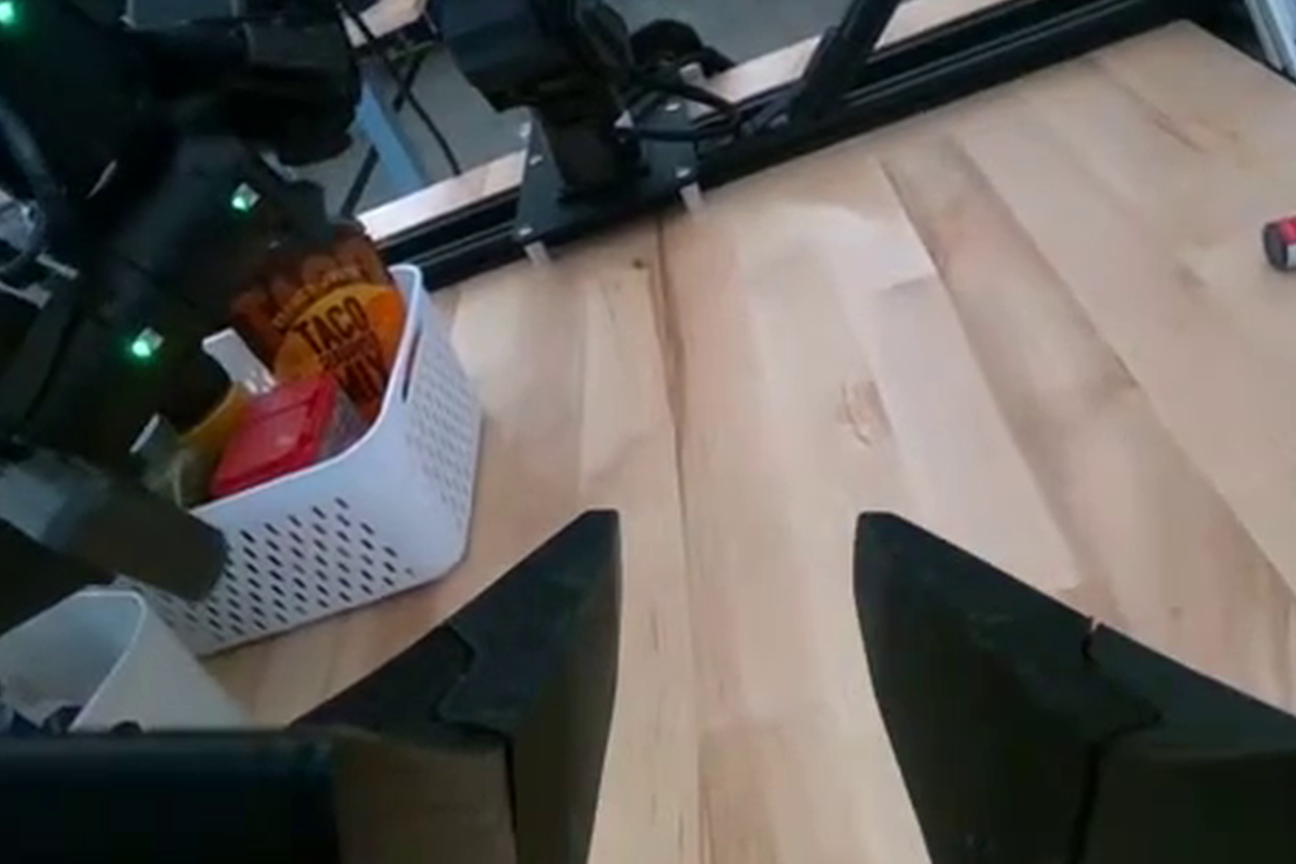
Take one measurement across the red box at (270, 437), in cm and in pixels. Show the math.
Physical span: about 5.7 cm
Opposite edges: (220, 460), (348, 402)
Span in pixels = sqrt((348 - 220)^2 + (460 - 402)^2) = 141 px
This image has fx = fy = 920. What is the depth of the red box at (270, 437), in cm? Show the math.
Depth = focal length * physical span / span in pixels = 920 * 5.7 / 141 = 37.2 cm
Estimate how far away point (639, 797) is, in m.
0.295
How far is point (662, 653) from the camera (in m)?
0.334
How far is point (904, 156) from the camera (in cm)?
53.2
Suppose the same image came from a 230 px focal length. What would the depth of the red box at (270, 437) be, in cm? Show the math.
Depth = focal length * physical span / span in pixels = 230 * 5.7 / 141 = 9.3 cm
